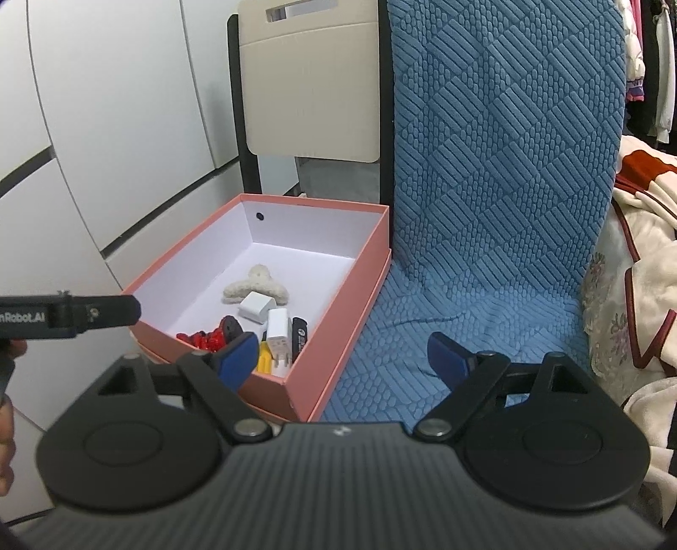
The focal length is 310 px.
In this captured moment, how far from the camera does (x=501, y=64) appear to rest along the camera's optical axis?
32.4 centimetres

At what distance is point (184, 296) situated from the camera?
1.683 feet

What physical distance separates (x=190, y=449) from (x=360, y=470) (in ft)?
0.102

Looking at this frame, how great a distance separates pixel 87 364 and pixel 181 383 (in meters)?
0.638

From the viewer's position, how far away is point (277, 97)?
0.521 meters

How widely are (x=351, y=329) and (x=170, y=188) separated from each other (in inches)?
20.52

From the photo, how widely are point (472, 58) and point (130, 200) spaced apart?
0.662 metres

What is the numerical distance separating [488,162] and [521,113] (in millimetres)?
93

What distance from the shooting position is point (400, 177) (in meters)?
0.479

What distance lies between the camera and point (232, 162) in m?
0.796

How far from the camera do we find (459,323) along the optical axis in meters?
0.449

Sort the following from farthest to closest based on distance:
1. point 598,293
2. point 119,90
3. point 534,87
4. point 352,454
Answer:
point 119,90, point 598,293, point 534,87, point 352,454

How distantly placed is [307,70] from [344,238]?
1.028 ft

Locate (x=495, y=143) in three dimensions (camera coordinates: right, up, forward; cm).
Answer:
(22.3, 16.8, 39.2)

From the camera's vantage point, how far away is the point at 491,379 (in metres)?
0.073

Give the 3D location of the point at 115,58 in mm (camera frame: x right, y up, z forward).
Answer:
(-433, 389, 391)

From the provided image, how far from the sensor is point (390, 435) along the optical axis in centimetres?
5.3

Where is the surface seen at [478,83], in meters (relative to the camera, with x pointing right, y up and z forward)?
(0.192, 0.246, 0.356)

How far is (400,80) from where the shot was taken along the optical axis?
0.392 m

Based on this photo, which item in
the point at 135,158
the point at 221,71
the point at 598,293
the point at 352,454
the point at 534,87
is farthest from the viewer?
the point at 221,71

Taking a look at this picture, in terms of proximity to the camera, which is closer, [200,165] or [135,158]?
[135,158]

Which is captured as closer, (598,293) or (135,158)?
(598,293)

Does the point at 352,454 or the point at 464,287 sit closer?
the point at 352,454
